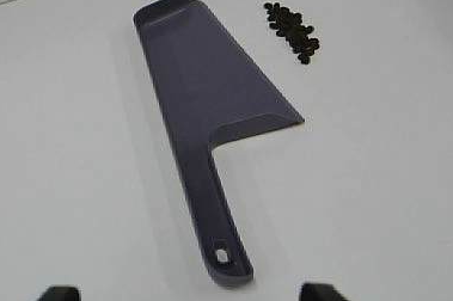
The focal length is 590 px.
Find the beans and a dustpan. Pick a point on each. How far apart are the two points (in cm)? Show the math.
Beans: pixel (294, 30), depth ~ 59.1 cm
Dustpan: pixel (208, 109), depth ~ 52.6 cm
Difference across the image ~ 12.3 cm
Depth difference = 59.1 - 52.6 = 6.5 cm
Total distance = sqrt(difference across the image**2 + depth difference**2) = sqrt(12.3**2 + 6.5**2) = 13.9 cm
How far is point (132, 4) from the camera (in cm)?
65.9
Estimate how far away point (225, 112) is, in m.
0.520
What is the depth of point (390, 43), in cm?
56.7
